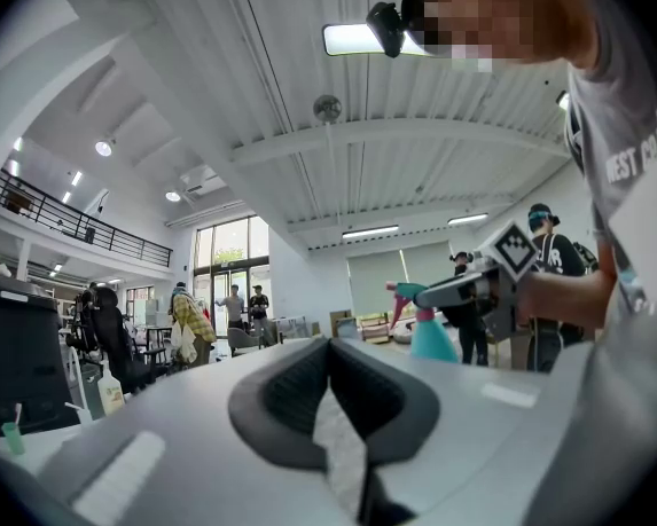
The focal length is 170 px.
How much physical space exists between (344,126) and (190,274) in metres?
7.117

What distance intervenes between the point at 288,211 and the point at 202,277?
5.215m

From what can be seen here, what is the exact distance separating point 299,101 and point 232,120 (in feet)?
2.093

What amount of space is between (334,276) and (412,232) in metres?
2.807

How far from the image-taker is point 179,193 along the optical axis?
4.734 metres

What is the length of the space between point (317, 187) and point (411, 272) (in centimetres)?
412.7

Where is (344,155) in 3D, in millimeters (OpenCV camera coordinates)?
(197, -1277, 1829)

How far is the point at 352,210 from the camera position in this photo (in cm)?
321.2

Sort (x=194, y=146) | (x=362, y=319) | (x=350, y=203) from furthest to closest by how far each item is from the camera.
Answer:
(x=362, y=319) → (x=350, y=203) → (x=194, y=146)

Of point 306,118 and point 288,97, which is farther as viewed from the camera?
point 306,118

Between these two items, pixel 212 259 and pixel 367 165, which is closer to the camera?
pixel 367 165

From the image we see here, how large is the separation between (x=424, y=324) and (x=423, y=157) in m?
2.547

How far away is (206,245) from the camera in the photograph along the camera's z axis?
237.07 inches

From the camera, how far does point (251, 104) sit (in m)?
1.047

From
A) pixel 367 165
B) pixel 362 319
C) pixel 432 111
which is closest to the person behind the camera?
pixel 432 111

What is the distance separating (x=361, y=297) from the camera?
5.075 metres

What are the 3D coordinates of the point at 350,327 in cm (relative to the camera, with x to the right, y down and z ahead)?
(55.8, 164.8, 429.3)

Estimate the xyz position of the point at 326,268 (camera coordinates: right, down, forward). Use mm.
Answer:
(-69, 176, 5241)

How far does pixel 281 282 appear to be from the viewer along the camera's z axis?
5.223 m

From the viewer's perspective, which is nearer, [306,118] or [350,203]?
[306,118]

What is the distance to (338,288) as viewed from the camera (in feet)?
16.764

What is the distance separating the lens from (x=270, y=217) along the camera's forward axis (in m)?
2.509

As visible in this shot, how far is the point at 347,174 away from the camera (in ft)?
7.182
